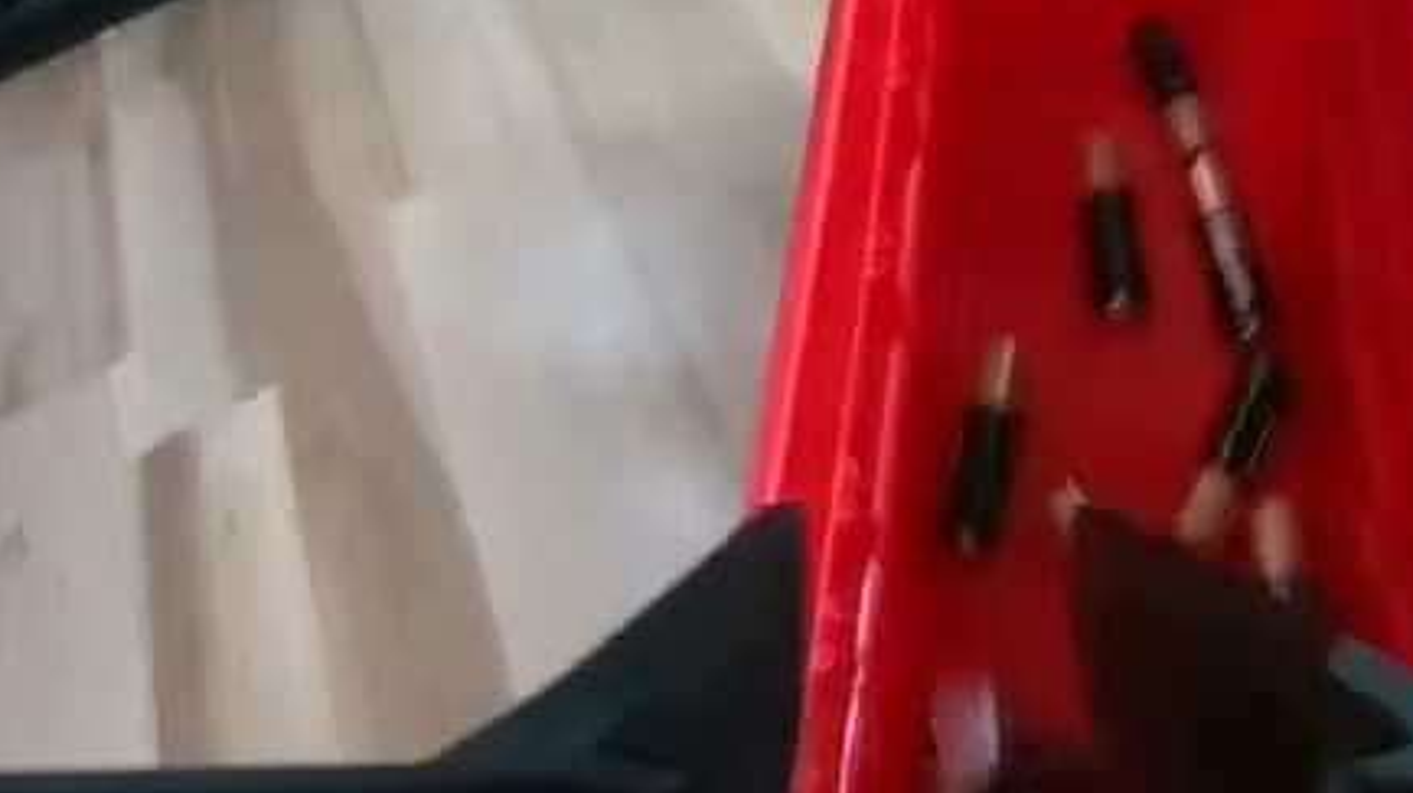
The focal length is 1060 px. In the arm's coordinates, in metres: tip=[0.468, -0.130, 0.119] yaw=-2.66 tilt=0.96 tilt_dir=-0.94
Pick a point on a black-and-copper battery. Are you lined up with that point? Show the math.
Black-and-copper battery: at (987, 445)
Where the gripper would land, going straight down: (1040, 785)
Error right in the picture ≈ -0.005 m
Error up in the picture ≈ 0.071 m
Picture right, in the arm's axes = (cos(yaw), sin(yaw)) = (cos(-2.66), sin(-2.66)) = (-0.886, -0.463)
Picture up, in the arm's axes = (-sin(yaw), cos(yaw)) = (0.463, -0.886)
Move = error right · picture right + error up · picture up = -0.005 · (-0.886, -0.463) + 0.071 · (0.463, -0.886) = (0.037, -0.061) m
New position = tip + move = (0.468, -0.130) + (0.037, -0.061) = (0.505, -0.191) m
Distance to move = √(0.037² + (-0.061)²) = 0.071 m
Lined up (within 0.02 m)? 0.071 ≥ 0.02, so no
